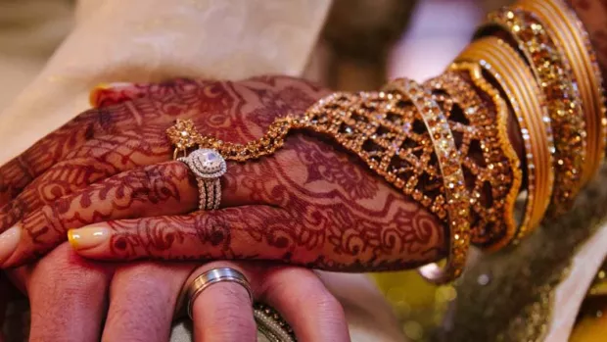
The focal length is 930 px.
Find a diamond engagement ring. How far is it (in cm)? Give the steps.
Pixel: (207, 175)
Edges: (202, 148), (212, 209)
Apparent size = √((212 - 202)² + (209 - 148)²) = 62 px
Physical size ≈ 2.0 cm
Depth = focal length × physical size / apparent size = 930 × 2.0 / 62 = 30.0 cm
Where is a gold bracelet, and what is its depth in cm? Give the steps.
Pixel: (378, 150)
Edges: (178, 121), (463, 182)
Apparent size = √((463 - 178)² + (182 - 121)²) = 291 px
Physical size ≈ 10.4 cm
Depth = focal length × physical size / apparent size = 930 × 10.4 / 291 = 33.2 cm
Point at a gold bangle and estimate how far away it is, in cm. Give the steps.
Pixel: (556, 100)
Edges: (527, 12), (570, 208)
Apparent size = √((570 - 527)² + (208 - 12)²) = 201 px
Physical size ≈ 7.7 cm
Depth = focal length × physical size / apparent size = 930 × 7.7 / 201 = 35.6 cm
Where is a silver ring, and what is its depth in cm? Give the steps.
Pixel: (214, 279)
Edges: (187, 292), (244, 274)
Apparent size = √((244 - 187)² + (292 - 274)²) = 60 px
Physical size ≈ 1.8 cm
Depth = focal length × physical size / apparent size = 930 × 1.8 / 60 = 27.9 cm
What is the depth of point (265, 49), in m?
0.407
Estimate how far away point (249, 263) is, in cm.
30.1
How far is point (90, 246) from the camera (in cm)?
27.7
